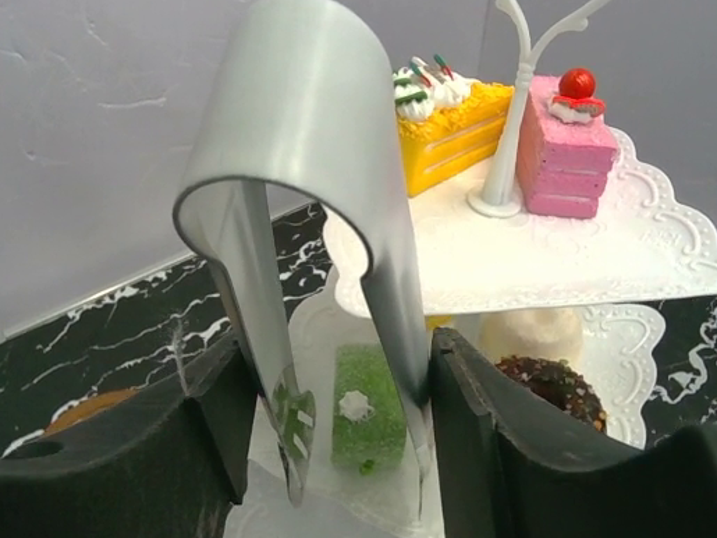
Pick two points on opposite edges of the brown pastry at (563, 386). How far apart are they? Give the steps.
Actual size ≈ 5.0 cm
Edges: (512, 355), (603, 410)
Size in the image = √((603 − 512)² + (410 − 355)²) = 106 px
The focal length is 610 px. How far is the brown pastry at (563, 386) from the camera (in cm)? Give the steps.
Depth = focal length × actual size / size in the image = 610 × 5.0 / 106 = 28.8 cm
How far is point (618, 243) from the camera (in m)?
0.229
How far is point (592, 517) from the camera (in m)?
0.047
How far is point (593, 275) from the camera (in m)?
0.207
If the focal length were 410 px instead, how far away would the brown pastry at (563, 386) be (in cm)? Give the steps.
Depth = focal length × actual size / size in the image = 410 × 5.0 / 106 = 19.3 cm
